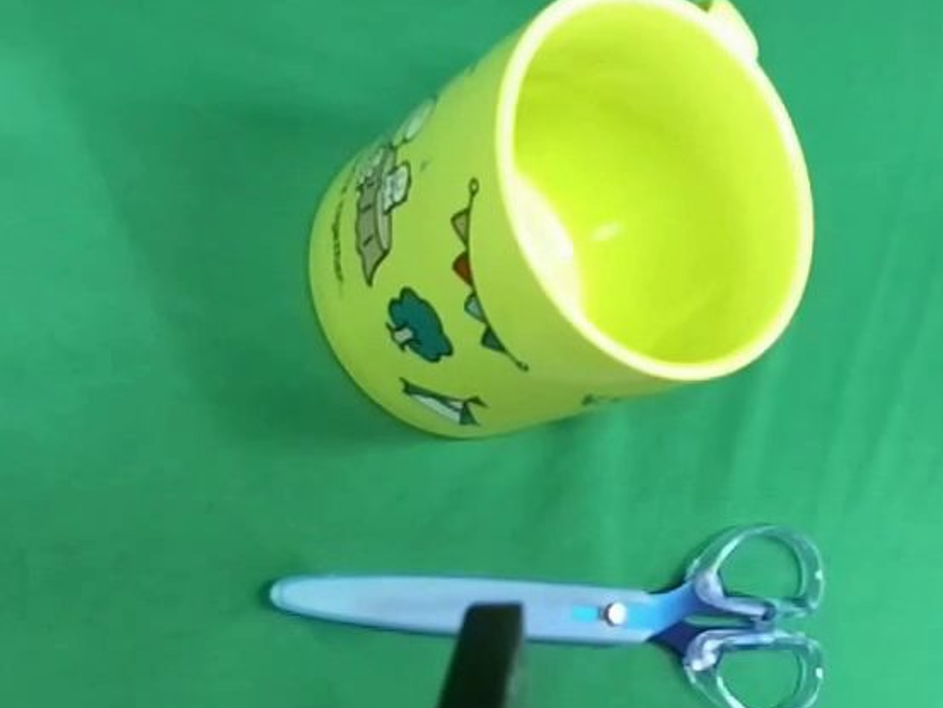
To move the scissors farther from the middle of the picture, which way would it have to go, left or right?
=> Right.
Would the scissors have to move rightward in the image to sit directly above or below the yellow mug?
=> No.
